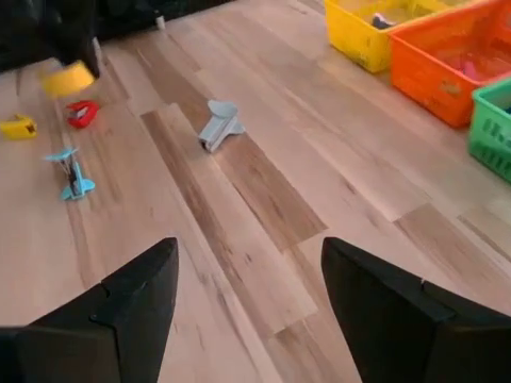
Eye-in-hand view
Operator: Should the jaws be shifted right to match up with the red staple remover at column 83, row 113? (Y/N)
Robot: N
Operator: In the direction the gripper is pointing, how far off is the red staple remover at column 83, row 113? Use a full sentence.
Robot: Measured along the approach axis, the fingertips are short of the red staple remover at column 83, row 113 by 30.4 centimeters.
